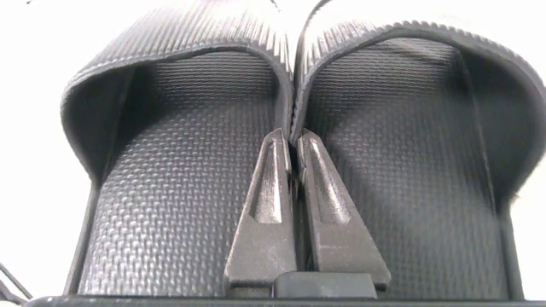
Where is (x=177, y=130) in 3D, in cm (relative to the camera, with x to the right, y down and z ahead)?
(-4.5, -1.0, 13.5)

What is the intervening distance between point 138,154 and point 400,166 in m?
0.121

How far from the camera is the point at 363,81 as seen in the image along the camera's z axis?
14.5 centimetres

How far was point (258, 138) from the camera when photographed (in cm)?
13.4

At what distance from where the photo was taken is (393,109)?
13.9 cm

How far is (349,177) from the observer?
4.96 inches

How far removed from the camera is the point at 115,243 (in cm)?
11.3

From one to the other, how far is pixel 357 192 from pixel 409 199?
0.91 inches

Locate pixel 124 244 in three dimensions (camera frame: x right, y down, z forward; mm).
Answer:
(-59, 38, 112)

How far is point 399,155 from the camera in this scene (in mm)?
131

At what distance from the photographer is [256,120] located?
13.7 centimetres

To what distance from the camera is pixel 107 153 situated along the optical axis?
12.9 cm

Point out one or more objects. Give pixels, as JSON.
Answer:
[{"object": "black slippers", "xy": [290, 101]}]

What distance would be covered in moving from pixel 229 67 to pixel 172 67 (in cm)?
3.1
